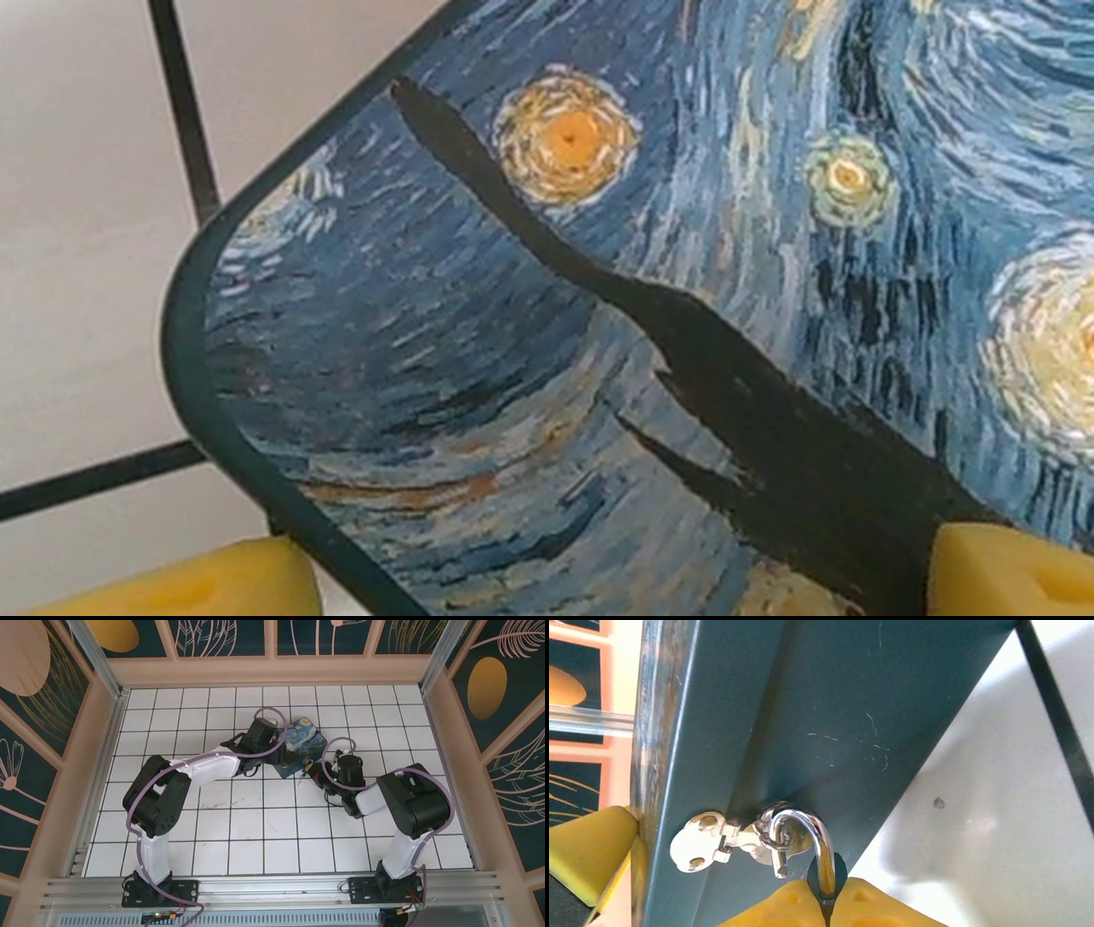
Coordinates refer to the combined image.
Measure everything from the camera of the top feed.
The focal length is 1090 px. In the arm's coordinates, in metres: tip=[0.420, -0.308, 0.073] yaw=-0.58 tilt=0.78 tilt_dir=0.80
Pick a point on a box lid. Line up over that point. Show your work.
Box lid: pixel (966, 81)
Going straight down, the gripper lands at: (620, 589)
Offset right in the image ≈ 0.034 m
Offset up in the image ≈ 0.047 m
Image right, in the arm's axes = (cos(yaw), sin(yaw)) = (cos(-0.58), sin(-0.58)) = (0.836, -0.548)
Image up, in the arm's axes = (-sin(yaw), cos(yaw)) = (0.548, 0.836)
Move = offset right * image right + offset up * image up = 0.034 * (0.836, -0.548) + 0.047 * (0.548, 0.836) = (0.054, 0.021) m
Target = tip + move = (0.420, -0.308) + (0.054, 0.021) = (0.474, -0.287) m
Distance to move = sqrt(0.054^2 + 0.021^2) = 0.058 m
Already lined up (within 0.02 m)? 0.058 >= 0.02, so no
